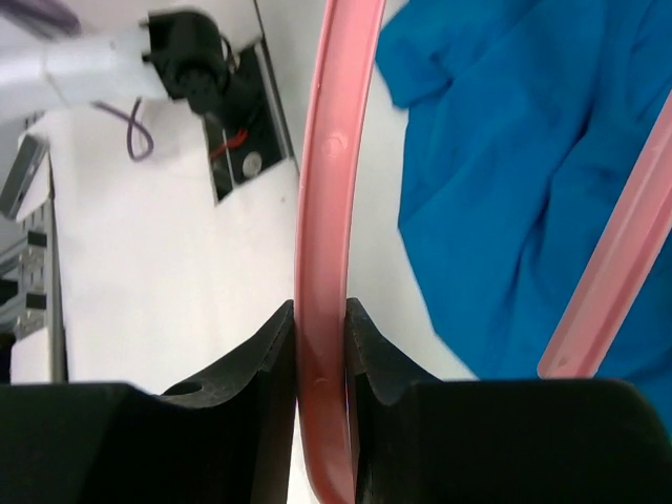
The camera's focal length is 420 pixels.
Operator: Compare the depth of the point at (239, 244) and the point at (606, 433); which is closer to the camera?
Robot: It's the point at (606, 433).
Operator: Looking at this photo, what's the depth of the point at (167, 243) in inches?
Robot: The point at (167, 243) sits about 22.6 inches away.
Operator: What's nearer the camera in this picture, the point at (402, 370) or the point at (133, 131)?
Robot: The point at (402, 370), I think.
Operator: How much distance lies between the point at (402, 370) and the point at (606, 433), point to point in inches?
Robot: Just about 2.0 inches.
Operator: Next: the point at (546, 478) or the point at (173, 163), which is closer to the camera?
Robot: the point at (546, 478)
